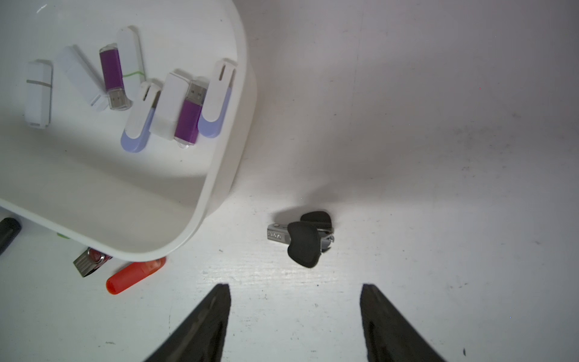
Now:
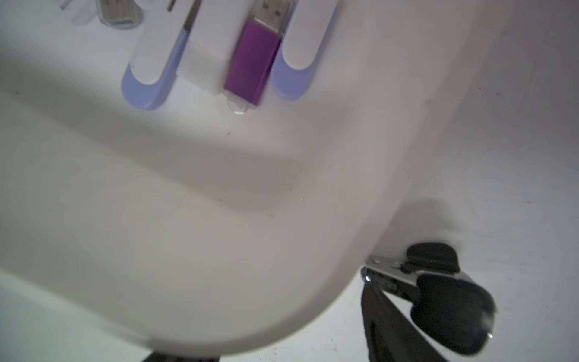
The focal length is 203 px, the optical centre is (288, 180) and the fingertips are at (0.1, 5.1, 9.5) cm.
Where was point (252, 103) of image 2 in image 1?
[190, 142]
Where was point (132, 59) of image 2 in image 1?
[126, 126]
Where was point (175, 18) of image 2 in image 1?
[147, 103]
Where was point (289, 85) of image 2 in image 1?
[208, 130]
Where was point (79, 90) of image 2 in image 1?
[97, 146]
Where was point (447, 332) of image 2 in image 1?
[301, 256]
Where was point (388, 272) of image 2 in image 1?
[278, 229]
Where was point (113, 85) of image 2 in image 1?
[116, 141]
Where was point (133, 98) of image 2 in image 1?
[127, 147]
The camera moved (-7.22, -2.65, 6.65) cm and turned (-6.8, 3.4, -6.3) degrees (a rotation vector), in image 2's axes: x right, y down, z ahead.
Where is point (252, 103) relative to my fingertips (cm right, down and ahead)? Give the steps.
Same point in image 1: (190, 142)
Lens distortion: small
Without the rotation = (190, 142) rotated by (6.8, -3.4, 6.3) degrees = (178, 103)
Shift in x = 178 - 252 = -74 px
Pixels from centre = 178 - 288 = -110 px
Depth = (focal length * move right - pixels from centre * move ahead) / shift = (203 * (-7.22) - (-110) * 6.65) / (-74) = (-1465.66 - (-731.5)) / (-74) = -734.16 / (-74) = 9.9 cm
Right of the camera ~ -1.7 cm
Down from the camera ~ -3.5 cm
From the fingertips = (right, down, depth) - fingertips = (-1.7, -3.5, 9.9) - (0.1, 5.1, 9.5) = (-1.8, -8.6, 0.4) cm
Between the fingers? no
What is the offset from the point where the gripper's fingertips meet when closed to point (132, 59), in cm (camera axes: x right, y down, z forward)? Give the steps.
Same point in image 1: (126, 126)
Lens distortion: small
Without the rotation = (126, 126) rotated by (6.8, -3.4, 6.3) degrees = (106, 75)
Shift in x = 106 - 132 = -26 px
Pixels from centre = 106 - 288 = -182 px
Depth = (focal length * move right - pixels from centre * move ahead) / shift = (203 * (-7.22) - (-182) * 6.65) / (-26) = (-1465.66 - (-1210.3)) / (-26) = -255.36 / (-26) = 9.8 cm
Right of the camera ~ -7.5 cm
Down from the camera ~ -5.5 cm
From the fingertips = (right, down, depth) - fingertips = (-7.5, -5.5, 9.8) - (0.1, 5.1, 9.5) = (-7.6, -10.6, 0.3) cm
Between the fingers? no
